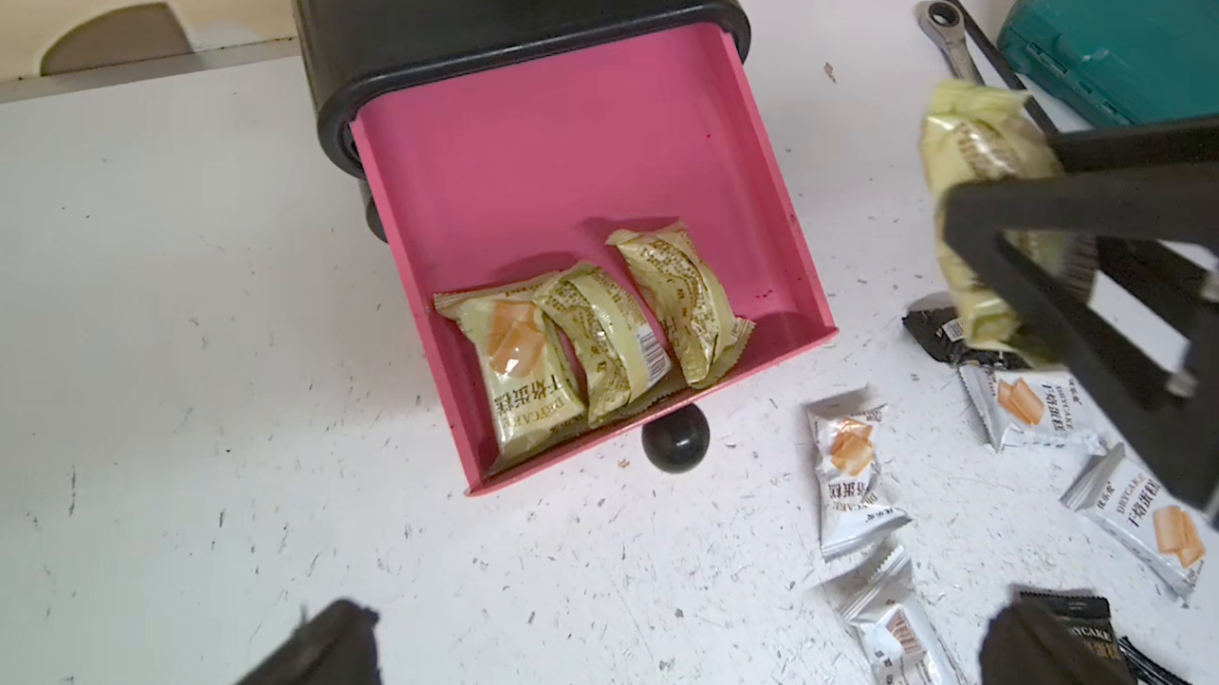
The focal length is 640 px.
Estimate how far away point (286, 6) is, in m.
0.478
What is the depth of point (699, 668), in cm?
33.4
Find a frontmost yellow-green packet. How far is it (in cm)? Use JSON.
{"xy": [680, 289], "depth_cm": 29.0}
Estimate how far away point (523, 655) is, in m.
0.327
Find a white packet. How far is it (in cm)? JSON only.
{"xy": [1117, 491], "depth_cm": 40.2}
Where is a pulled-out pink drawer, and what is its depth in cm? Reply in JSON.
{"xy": [522, 159], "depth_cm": 30.4}
